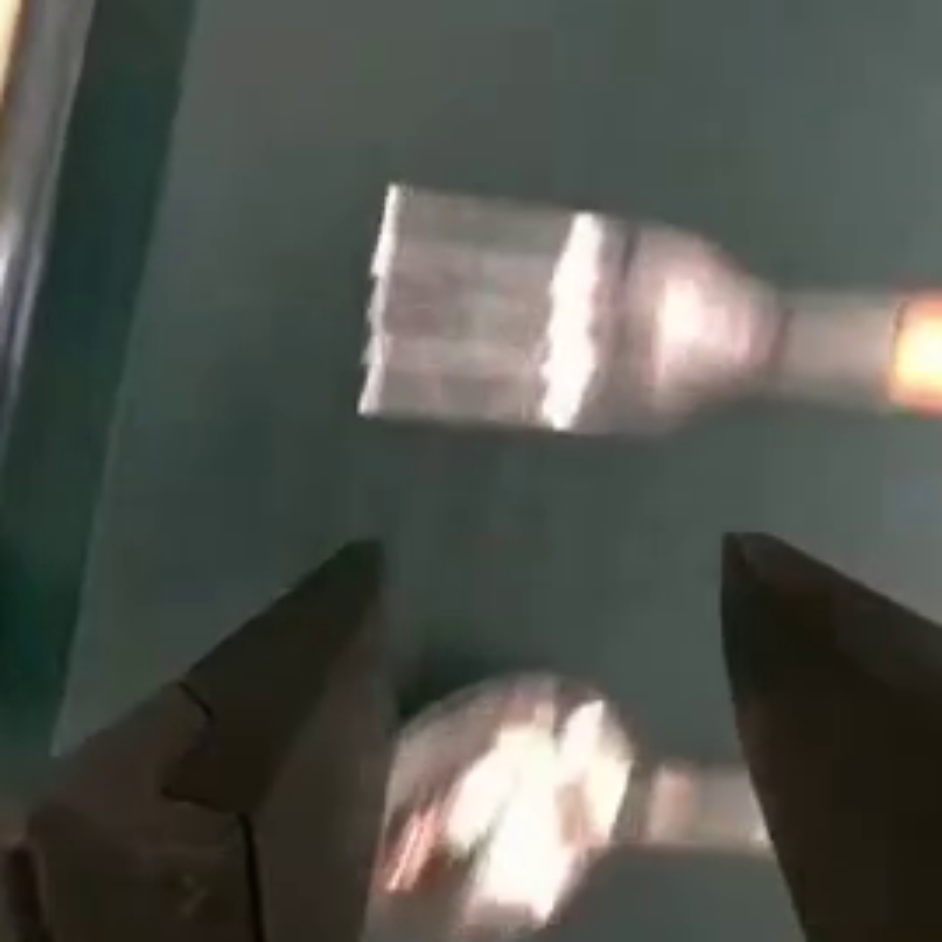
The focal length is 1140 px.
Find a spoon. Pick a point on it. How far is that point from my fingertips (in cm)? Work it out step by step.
Where the fingertips would meet: pixel (556, 588), depth ≈ 11.0 cm
Spoon: pixel (530, 793), depth ≈ 18.5 cm
Ahead = object depth − fingertip depth = 18.5 − 11.0 = 7.5 cm
Right of the fingertips ≈ 0.3 cm
Down from the fingertips ≈ 4.7 cm
Distance = √(ahead² + right² + down²) = √(7.5² + 0.3² + 4.7²) = 8.9 cm
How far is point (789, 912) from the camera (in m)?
0.199
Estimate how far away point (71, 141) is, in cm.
16.3
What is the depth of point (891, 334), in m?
0.199
